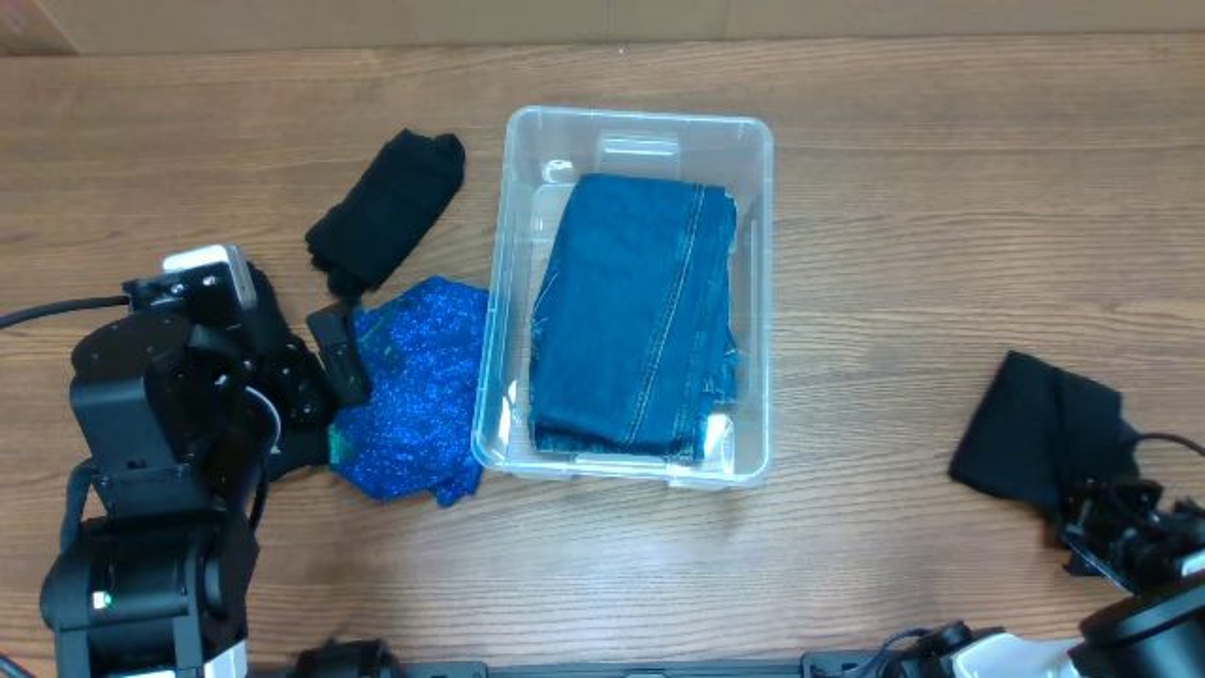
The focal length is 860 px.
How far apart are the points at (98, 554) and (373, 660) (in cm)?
32.6
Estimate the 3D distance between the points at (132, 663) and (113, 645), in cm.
1.2
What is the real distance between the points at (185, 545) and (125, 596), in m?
0.03
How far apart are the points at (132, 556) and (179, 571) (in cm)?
2.5
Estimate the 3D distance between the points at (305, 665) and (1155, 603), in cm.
58.9
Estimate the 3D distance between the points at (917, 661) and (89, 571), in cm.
64.1
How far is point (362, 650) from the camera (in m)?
0.69
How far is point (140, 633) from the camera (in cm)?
39.0
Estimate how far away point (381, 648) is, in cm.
70.3
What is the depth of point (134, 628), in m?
0.39
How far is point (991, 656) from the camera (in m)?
0.64
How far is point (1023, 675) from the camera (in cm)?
57.3
